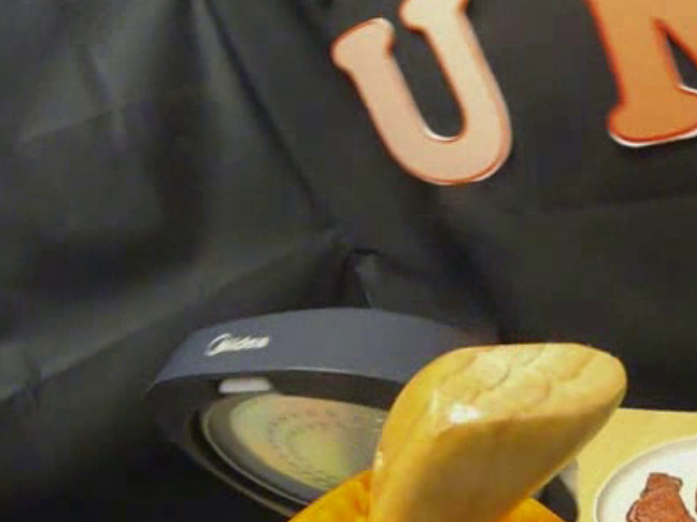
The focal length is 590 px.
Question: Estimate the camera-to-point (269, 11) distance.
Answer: ~0.913 meters

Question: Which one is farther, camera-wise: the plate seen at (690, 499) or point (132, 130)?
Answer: point (132, 130)

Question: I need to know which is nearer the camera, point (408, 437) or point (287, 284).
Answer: point (408, 437)

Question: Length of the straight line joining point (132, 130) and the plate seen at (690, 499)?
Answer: ~1.025 meters

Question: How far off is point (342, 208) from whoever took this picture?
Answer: ~1.019 meters

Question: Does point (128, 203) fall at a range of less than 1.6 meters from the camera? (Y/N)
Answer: Y

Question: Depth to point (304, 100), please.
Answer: ~0.956 meters

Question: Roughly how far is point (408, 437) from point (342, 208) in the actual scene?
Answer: ~0.945 meters

